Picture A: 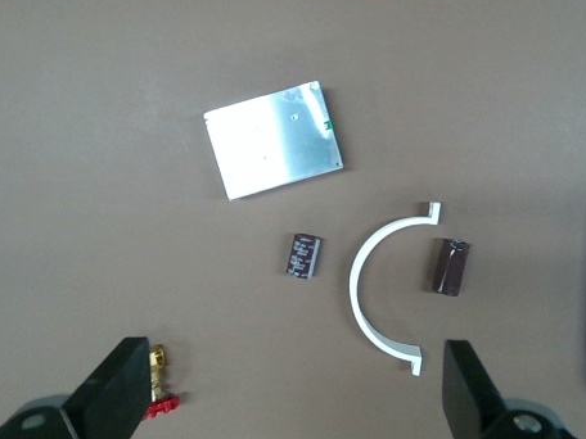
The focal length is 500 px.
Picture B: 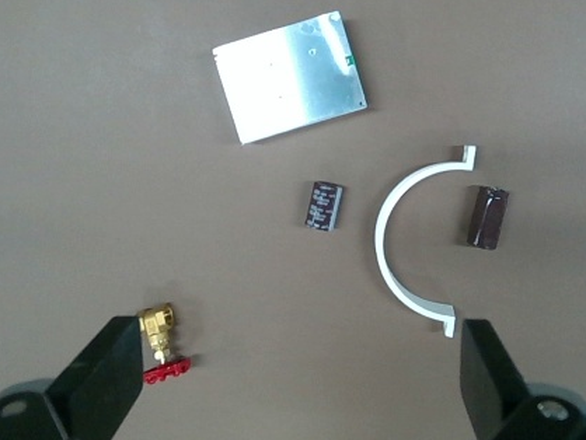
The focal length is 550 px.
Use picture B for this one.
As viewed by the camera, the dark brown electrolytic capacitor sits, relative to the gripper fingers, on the right.
